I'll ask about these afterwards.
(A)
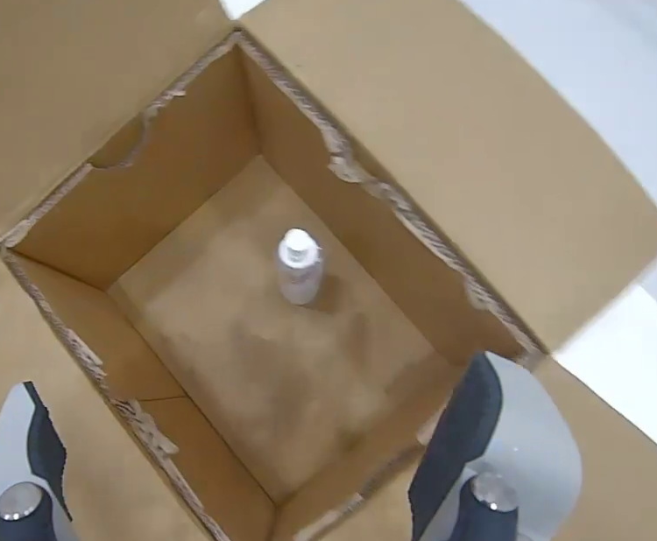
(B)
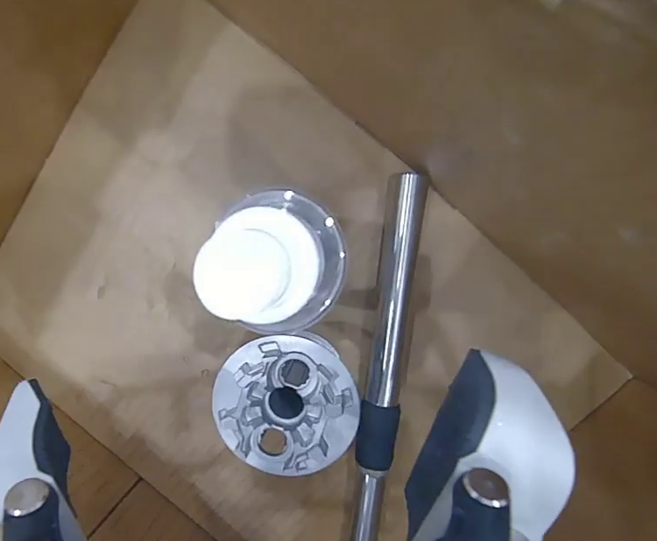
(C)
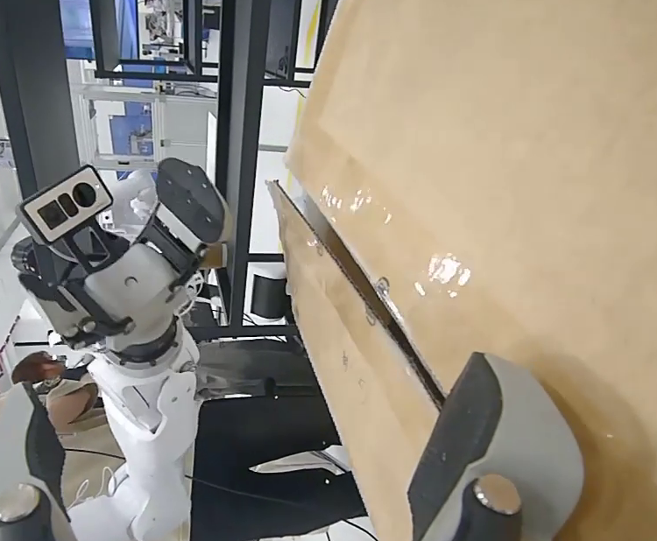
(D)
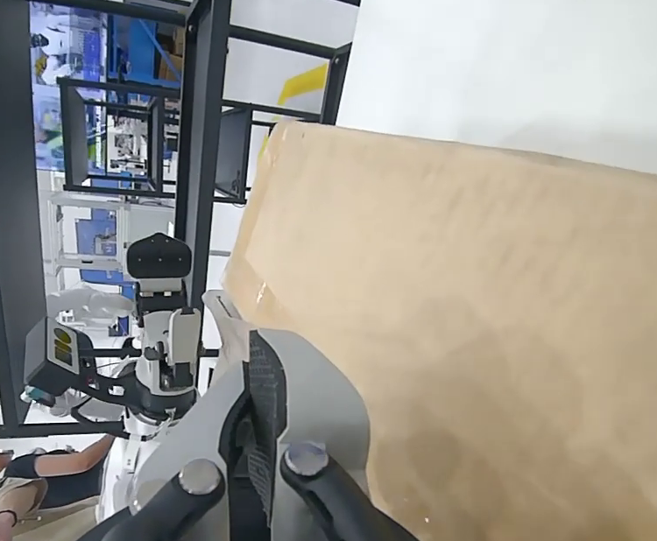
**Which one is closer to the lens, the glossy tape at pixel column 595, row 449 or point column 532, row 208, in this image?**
the glossy tape at pixel column 595, row 449

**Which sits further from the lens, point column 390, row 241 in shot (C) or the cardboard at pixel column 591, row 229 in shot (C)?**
point column 390, row 241 in shot (C)

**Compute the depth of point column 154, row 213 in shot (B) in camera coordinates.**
219mm

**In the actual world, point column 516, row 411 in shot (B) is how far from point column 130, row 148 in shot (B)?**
213mm

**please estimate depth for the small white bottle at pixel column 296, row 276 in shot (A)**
329mm

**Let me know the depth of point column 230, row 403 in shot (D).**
99mm

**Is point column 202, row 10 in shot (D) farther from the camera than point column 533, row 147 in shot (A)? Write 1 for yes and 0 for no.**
1

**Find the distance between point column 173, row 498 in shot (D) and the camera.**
69mm

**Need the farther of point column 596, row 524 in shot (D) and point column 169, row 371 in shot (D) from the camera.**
point column 169, row 371 in shot (D)

